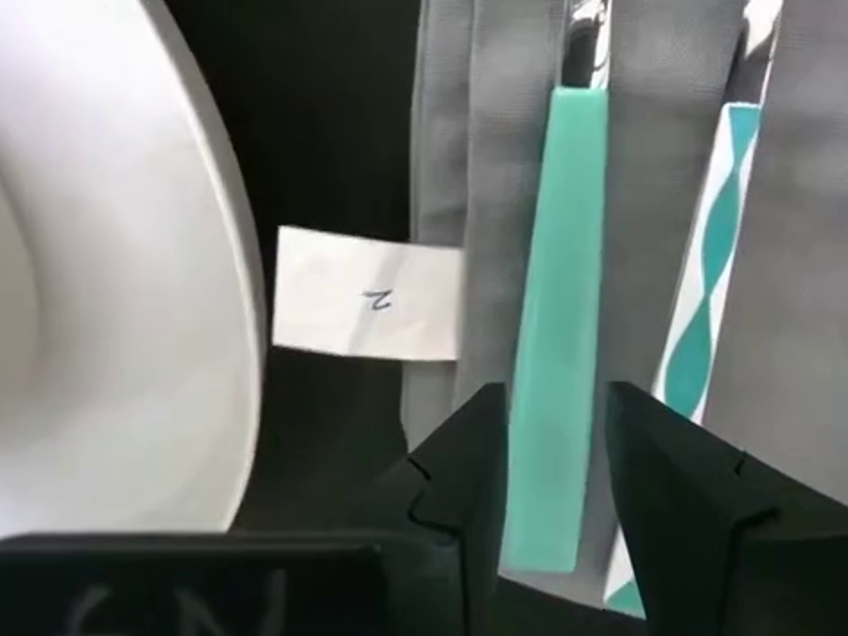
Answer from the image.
Suppose a toy car drives from the teal utensil handle located at x=553, y=300 straight to the photo's left side. Does it have to cross the middle of the photo? Format: JSON
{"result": "yes"}

Does nudging the white tag located at x=370, y=296 on its left side, as the camera sees it, move it closer or farther, relative to the teal utensil handle located at x=553, y=300? Format: JSON
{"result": "closer"}

